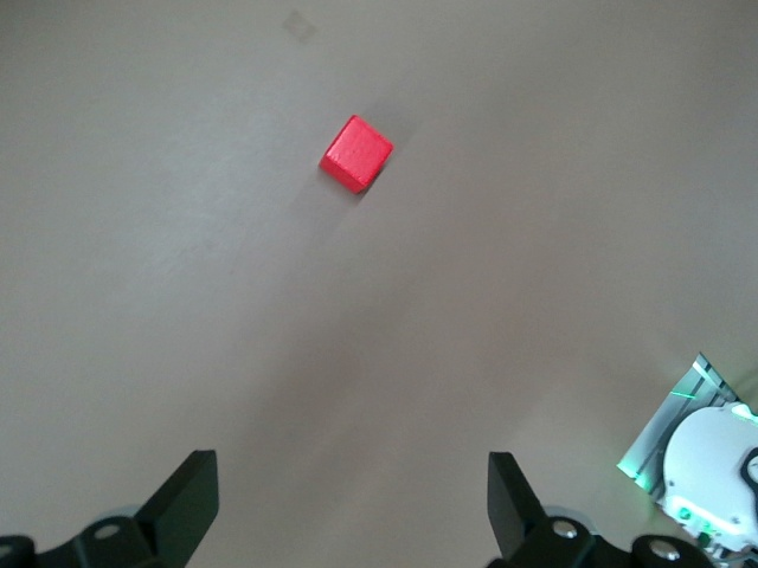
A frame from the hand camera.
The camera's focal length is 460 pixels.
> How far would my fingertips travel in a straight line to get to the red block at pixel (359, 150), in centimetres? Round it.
32
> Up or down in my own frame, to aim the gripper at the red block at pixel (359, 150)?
up
